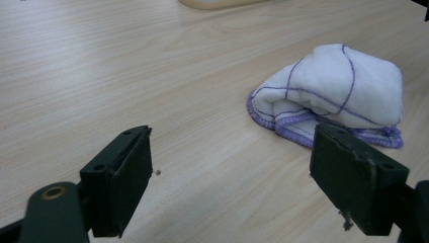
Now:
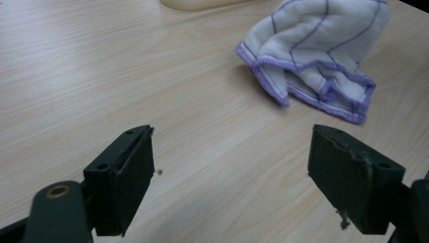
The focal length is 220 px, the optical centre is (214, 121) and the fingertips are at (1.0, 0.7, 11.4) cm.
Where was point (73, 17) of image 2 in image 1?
[95, 14]
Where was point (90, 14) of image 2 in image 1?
[110, 11]
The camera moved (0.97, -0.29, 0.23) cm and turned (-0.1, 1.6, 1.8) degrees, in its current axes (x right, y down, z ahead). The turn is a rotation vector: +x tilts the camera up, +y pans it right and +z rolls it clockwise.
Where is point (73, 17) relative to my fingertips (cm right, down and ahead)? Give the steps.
Match in image 1: (95, 14)
Lens distortion: small
With the camera's turn undone = (95, 14) rotated by (0.1, -1.6, -1.8) degrees = (83, 16)
Disparity in x = 83 - 73 = 10 px
Pixels from centre = 83 - 214 = -131 px
Depth = (focal length * move right - pixels from centre * move ahead) / disparity = (220 * 0.97 - (-131) * 0.23) / 10 = (213.4 - (-30.13)) / 10 = 243.53 / 10 = 24.4 cm
Right of the camera ≈ -15.9 cm
Down from the camera ≈ -11.6 cm
Offset = (right, down, depth) - fingertips = (-15.9, -11.6, 24.4) - (1.0, 0.7, 11.4) = (-16.9, -12.3, 13.0) cm
Would the fingertips close on that exact spot? no
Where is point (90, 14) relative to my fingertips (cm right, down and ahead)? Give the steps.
Match in image 1: (110, 11)
Lens distortion: small
With the camera's turn undone = (110, 11) rotated by (0.1, -1.6, -1.8) degrees = (99, 12)
Disparity in x = 99 - 90 = 9 px, too small to triangulate
Depth by eye ≈ 24.8 cm
Right of the camera ≈ -14.1 cm
Down from the camera ≈ -12.2 cm
Offset = (right, down, depth) - fingertips = (-14.1, -12.2, 24.8) - (1.0, 0.7, 11.4) = (-15.1, -12.9, 13.4) cm
Would the fingertips close on that exact spot? no
